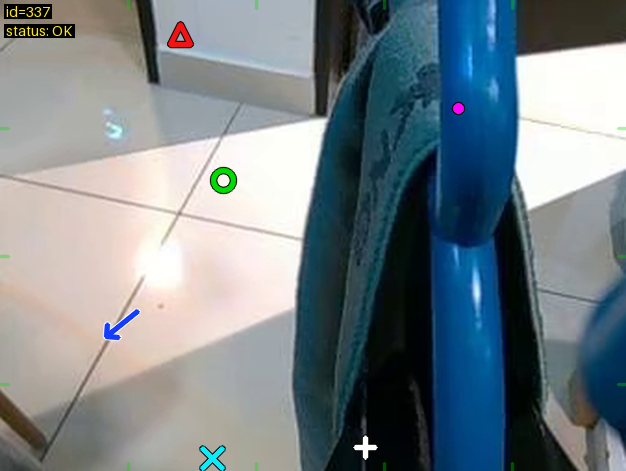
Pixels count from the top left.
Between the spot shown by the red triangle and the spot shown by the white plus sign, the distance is 54.9 inches.
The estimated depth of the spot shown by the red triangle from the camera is 54.9 inches.
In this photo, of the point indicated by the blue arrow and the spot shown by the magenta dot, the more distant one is the point indicated by the blue arrow.
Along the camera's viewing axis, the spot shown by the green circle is 52.1 inches out.
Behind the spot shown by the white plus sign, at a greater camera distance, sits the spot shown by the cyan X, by 35.1 inches.
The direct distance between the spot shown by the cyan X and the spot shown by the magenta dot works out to 37.8 inches.
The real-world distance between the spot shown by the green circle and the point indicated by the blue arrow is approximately 14.1 inches.
